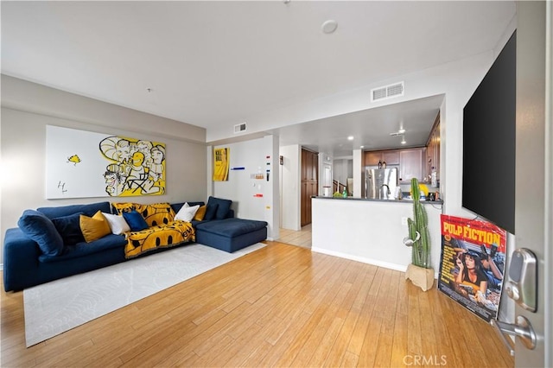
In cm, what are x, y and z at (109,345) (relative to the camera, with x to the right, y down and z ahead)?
(-132, 128, 156)

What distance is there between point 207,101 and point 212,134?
5.29 feet

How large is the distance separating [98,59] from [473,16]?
3.80 m

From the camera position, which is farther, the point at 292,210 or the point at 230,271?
the point at 292,210

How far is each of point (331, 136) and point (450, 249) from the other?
9.78 ft

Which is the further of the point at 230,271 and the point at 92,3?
the point at 230,271

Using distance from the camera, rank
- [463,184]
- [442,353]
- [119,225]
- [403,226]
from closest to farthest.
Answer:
[442,353], [463,184], [403,226], [119,225]

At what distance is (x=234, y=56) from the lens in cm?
223

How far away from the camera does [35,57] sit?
2254mm

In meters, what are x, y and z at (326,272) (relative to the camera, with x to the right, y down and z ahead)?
(0.70, 1.25, 2.79)

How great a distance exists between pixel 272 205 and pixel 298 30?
3.14 metres

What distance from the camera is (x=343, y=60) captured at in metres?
2.30

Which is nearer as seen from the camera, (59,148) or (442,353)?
(442,353)

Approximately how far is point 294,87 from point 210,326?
10.2ft

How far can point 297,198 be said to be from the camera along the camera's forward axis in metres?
5.35

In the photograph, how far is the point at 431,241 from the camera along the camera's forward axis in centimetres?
256

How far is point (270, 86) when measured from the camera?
9.68 ft

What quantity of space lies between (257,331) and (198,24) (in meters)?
2.78

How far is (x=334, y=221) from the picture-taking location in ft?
11.4

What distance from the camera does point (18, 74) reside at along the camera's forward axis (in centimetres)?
261

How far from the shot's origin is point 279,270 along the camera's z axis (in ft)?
9.31

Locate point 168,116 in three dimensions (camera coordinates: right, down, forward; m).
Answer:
(-2.32, -1.45, 4.21)

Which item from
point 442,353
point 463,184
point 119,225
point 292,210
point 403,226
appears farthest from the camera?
point 292,210
